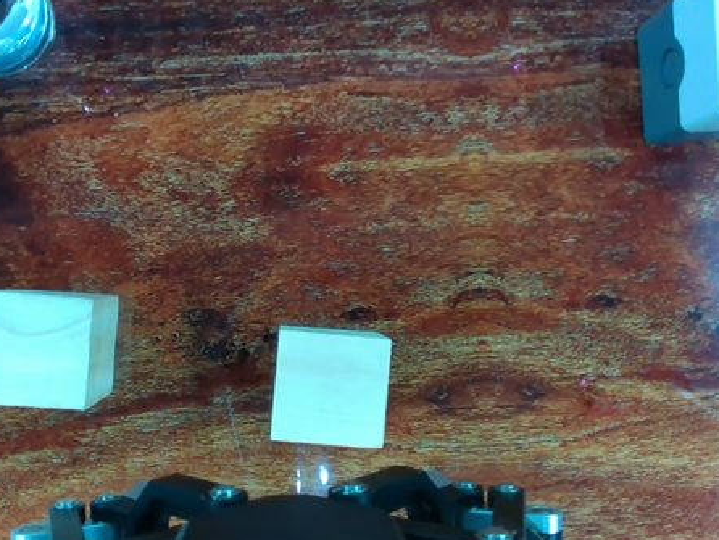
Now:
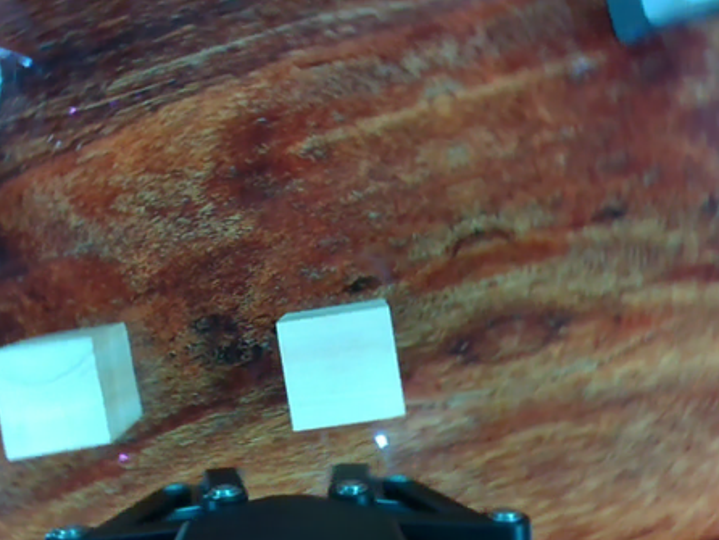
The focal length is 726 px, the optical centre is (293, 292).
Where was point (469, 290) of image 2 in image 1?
[460, 343]
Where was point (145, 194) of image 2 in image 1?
[171, 176]
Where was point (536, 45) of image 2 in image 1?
[570, 128]
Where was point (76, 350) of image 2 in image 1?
[73, 310]
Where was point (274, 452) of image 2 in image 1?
[235, 458]
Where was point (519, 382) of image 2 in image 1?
[486, 443]
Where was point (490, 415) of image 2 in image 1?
[451, 468]
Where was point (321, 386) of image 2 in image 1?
[310, 401]
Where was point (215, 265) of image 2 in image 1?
[223, 261]
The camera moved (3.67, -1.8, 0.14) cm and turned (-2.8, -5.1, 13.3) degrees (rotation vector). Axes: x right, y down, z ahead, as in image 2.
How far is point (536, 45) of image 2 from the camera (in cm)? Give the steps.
Match in image 1: (570, 128)
Lens distortion: small
Corrected for the turn = (570, 128) rotated by (2.8, 5.1, -13.3) degrees = (598, 13)
Shift in x = 598 - 536 = 62 px
Pixels from centre = 598 - 293 = 305 px
Depth = (focal length × move right - pixels from centre × move ahead) / shift = (726 × 3.67 - 305 × 0.14) / 62 = (2664.42 - 42.7) / 62 = 2621.72 / 62 = 42.3 cm
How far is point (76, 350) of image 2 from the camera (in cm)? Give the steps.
Match in image 1: (73, 310)
Lens distortion: small
Corrected for the turn = (73, 310) rotated by (2.8, 5.1, -13.3) degrees = (147, 316)
Shift in x = 147 - 76 = 71 px
Pixels from centre = 147 - 293 = -146 px
Depth = (focal length × move right - pixels from centre × move ahead) / shift = (726 × 3.67 - (-146) × 0.14) / 71 = (2664.42 - (-20.44)) / 71 = 2684.86 / 71 = 37.8 cm
